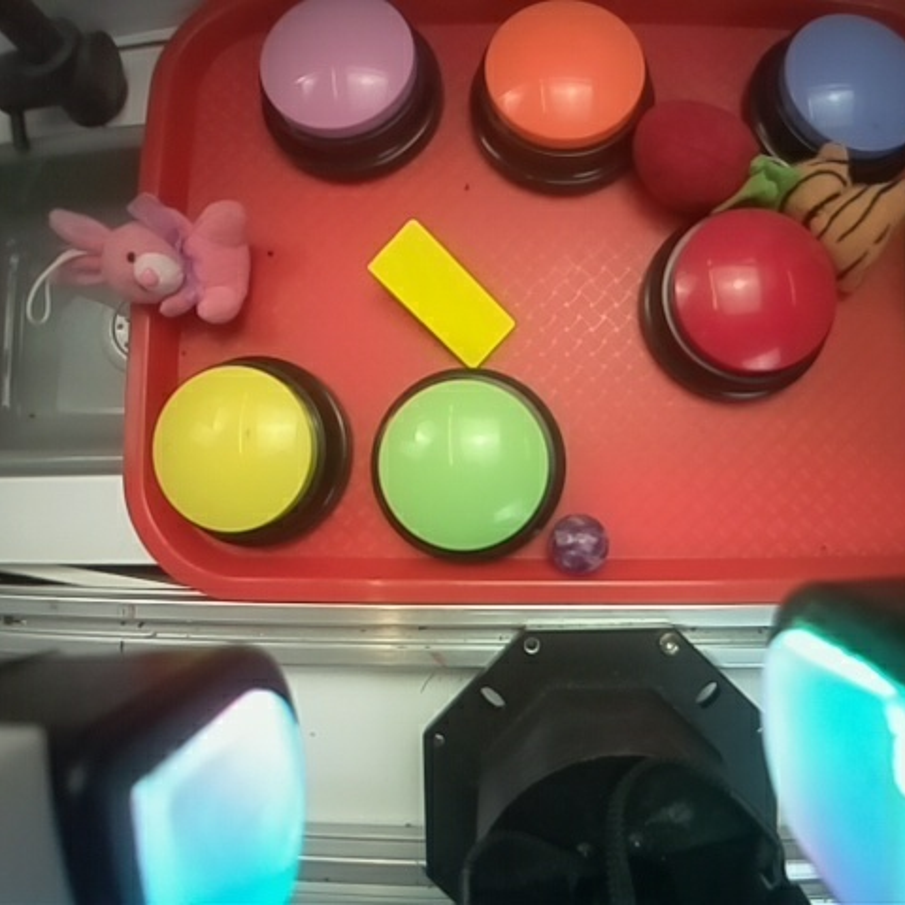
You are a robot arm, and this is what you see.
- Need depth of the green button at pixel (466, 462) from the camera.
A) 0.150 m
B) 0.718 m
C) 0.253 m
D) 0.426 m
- C
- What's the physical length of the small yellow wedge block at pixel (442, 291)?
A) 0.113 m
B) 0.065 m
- B
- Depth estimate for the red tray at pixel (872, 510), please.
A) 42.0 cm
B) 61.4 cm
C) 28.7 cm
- C
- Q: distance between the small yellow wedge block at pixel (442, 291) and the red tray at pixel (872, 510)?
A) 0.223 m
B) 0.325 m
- A
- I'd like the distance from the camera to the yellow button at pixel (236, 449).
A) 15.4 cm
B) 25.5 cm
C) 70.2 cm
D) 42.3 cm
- B
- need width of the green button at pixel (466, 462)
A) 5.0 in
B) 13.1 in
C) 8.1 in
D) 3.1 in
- D
